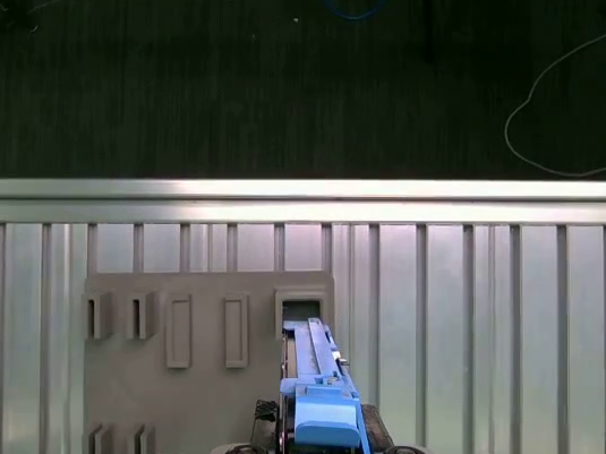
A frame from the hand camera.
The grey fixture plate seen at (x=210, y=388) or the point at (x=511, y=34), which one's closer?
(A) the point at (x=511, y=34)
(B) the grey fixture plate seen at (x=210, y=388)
B
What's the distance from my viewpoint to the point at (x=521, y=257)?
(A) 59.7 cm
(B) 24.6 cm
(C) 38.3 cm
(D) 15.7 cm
C
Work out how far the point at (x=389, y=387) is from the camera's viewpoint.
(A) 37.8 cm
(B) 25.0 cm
A
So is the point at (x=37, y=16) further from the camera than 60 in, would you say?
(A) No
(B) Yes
A
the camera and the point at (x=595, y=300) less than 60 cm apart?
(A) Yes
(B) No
A
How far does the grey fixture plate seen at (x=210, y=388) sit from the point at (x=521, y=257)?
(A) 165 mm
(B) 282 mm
B
